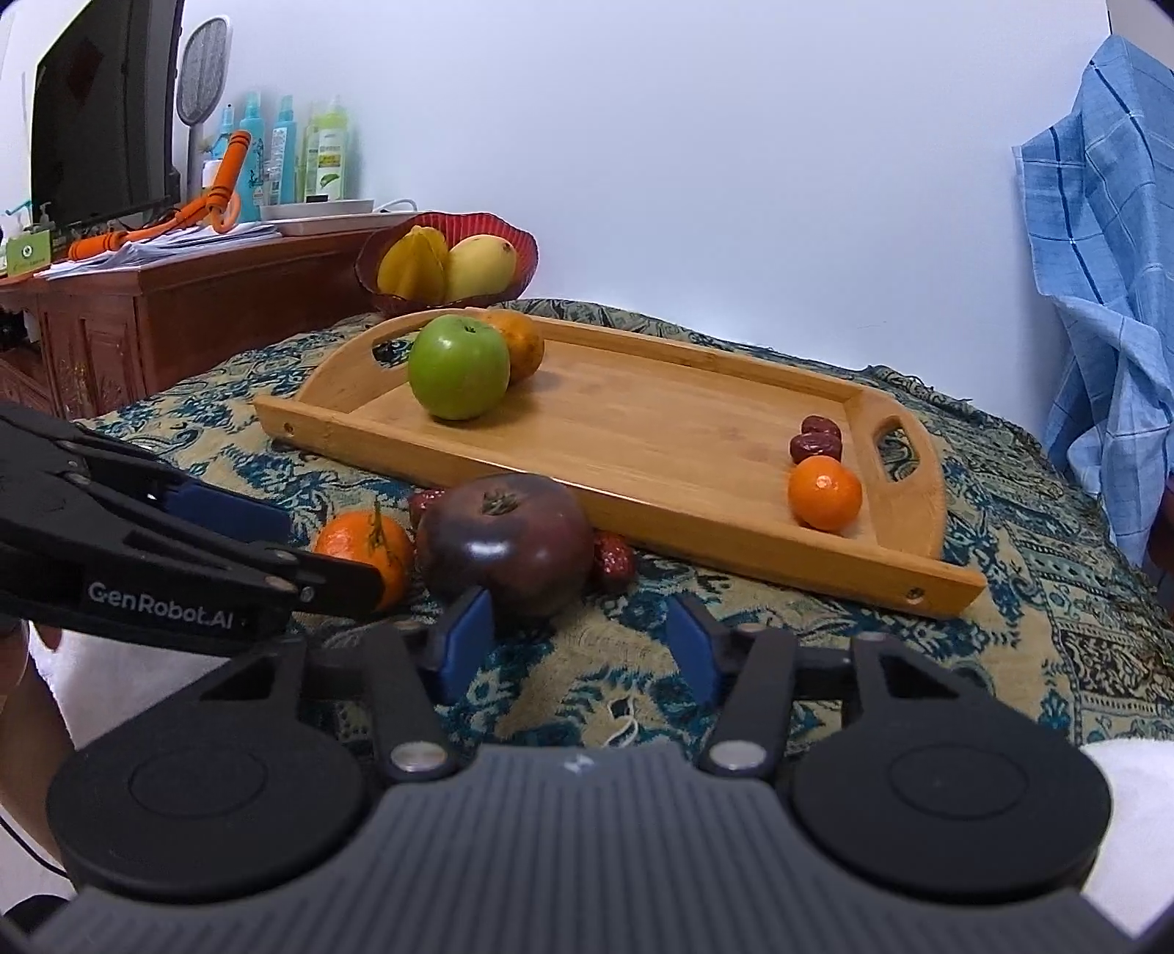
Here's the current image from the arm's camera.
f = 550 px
Estimate the distance from the camera to the wooden sideboard. Roughly is fine. Estimated at 43cm.
Quick check: width of the dark purple fruit? Roughly is fine. Best guess: 7cm.
Give the 3D distance separating the mandarin near (364, 547) and the orange near (521, 340). Roughly is fine. About 19cm.
If you measured from the camera, would the dark purple fruit or the green apple be closer? I'd say the dark purple fruit.
For the wooden tray and the mandarin, whose distance to the camera is larger? The wooden tray, it's more distant.
